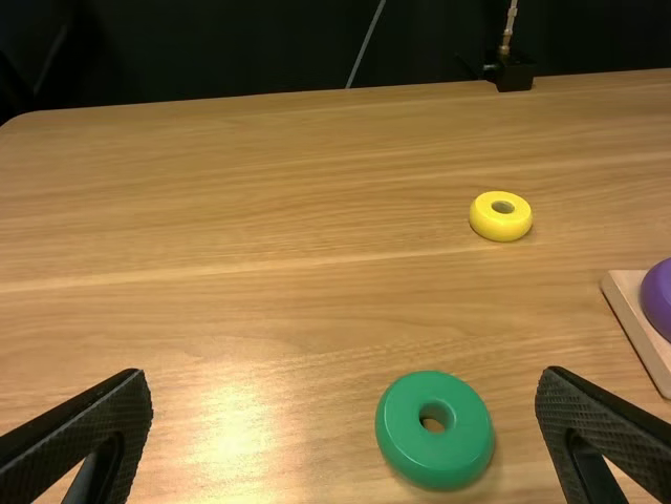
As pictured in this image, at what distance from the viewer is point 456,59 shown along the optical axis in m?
0.64

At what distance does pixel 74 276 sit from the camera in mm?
312

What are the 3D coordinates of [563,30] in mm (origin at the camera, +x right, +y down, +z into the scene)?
(362, -353, 654)

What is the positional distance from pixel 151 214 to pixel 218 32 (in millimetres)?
348

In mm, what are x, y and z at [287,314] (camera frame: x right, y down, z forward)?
(-35, 43, 276)

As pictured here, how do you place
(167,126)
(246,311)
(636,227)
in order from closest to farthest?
(246,311) < (636,227) < (167,126)

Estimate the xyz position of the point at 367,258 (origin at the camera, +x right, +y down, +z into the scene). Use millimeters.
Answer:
(22, 7, 314)

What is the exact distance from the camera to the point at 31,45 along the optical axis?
1.853 feet

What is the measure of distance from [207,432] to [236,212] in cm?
19.9

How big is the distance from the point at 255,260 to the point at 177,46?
0.43m

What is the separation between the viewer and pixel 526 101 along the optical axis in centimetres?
52.5

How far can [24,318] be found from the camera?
11.14 inches

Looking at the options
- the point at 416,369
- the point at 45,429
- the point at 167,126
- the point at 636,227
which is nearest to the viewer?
the point at 45,429

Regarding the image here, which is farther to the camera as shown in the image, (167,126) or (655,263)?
(167,126)

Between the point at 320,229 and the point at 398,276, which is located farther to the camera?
the point at 320,229

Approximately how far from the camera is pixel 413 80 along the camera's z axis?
0.65 meters

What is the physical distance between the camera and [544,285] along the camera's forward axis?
0.941 ft

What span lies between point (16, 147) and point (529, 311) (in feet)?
1.90

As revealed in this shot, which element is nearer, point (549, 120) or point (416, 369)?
point (416, 369)

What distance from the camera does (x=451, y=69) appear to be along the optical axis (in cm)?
64.8

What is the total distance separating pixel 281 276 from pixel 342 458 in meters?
0.14

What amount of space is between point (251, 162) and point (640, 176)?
0.38 metres

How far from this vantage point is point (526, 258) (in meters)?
0.31
